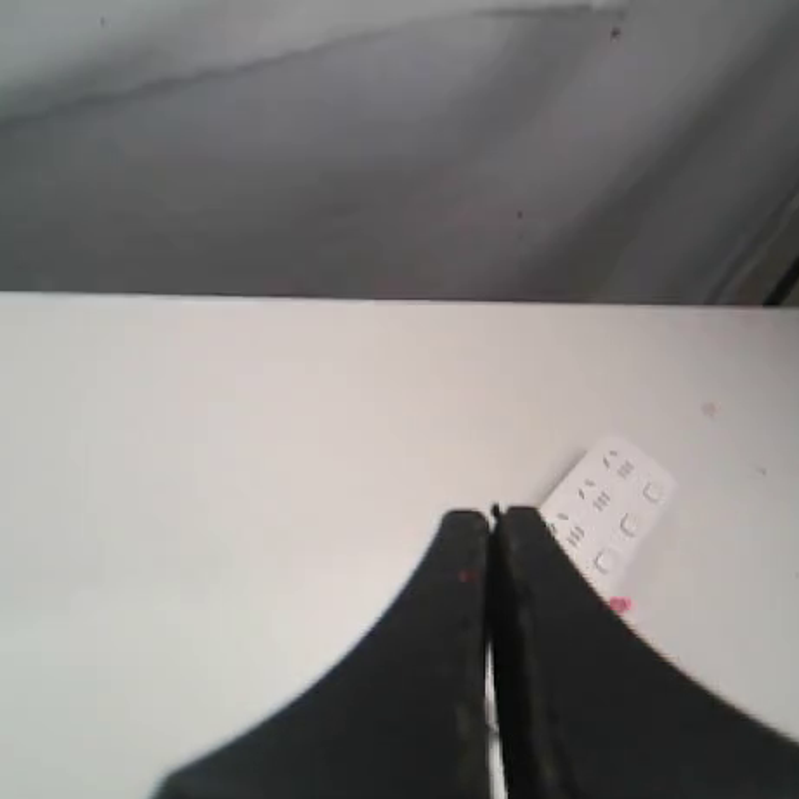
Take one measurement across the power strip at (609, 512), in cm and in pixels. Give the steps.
True size ≈ 7.3 cm
Endpoints: (566, 476), (642, 539)
Size in pixels = √((642 − 566)² + (539 − 476)²) = 99 px
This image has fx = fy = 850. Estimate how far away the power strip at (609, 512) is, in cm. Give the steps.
Distance = focal length × true size ÷ size in pixels = 850 × 7.3 ÷ 99 = 62.7 cm
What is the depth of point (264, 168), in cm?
102.3
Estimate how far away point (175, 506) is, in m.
0.543
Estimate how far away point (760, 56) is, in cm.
118.6
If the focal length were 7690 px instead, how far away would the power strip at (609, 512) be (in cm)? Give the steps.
Distance = focal length × true size ÷ size in pixels = 7690 × 7.3 ÷ 99 = 567.0 cm
